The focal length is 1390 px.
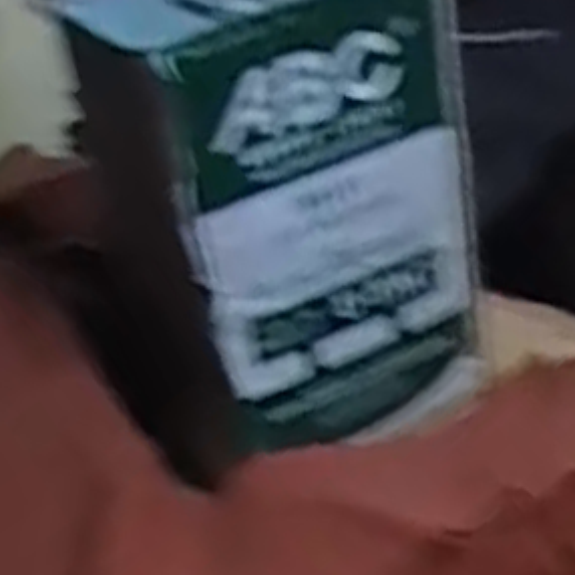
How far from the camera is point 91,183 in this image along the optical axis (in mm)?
699

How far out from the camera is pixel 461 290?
674mm

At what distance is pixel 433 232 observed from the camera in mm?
654

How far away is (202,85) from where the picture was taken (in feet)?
1.846

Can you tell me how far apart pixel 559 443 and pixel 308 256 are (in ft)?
0.539

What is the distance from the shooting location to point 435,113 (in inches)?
24.85

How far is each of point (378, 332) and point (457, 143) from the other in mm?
95

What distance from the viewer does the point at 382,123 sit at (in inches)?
24.49

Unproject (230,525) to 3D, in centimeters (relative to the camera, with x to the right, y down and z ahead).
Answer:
(-2.2, 9.1, 52.9)

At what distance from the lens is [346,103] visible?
61.2 centimetres

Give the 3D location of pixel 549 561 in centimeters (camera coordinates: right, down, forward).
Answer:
(9.2, 9.6, 48.2)

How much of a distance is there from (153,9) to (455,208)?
0.165 m

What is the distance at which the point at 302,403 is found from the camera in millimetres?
653

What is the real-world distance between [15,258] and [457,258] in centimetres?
22.2

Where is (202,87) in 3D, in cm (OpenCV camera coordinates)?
(-3.4, -8.0, 56.4)

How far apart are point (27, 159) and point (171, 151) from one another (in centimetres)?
27.4

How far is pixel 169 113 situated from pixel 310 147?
7.8 cm

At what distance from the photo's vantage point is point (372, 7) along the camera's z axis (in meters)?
0.602
